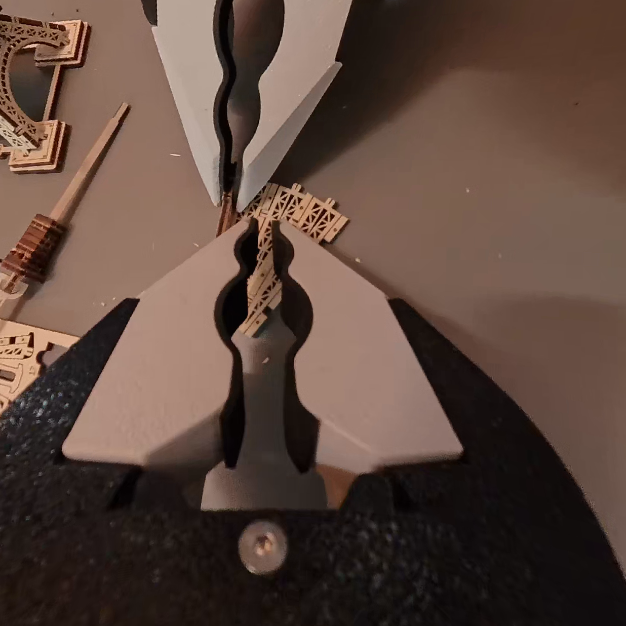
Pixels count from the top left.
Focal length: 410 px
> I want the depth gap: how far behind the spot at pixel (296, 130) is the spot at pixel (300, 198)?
24mm more distance.
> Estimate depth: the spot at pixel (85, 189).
Roughly 171mm.
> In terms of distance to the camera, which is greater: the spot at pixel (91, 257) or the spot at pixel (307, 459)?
The more distant is the spot at pixel (91, 257).
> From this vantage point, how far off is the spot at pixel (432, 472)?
About 68mm.
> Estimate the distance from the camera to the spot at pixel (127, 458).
That's 64mm.
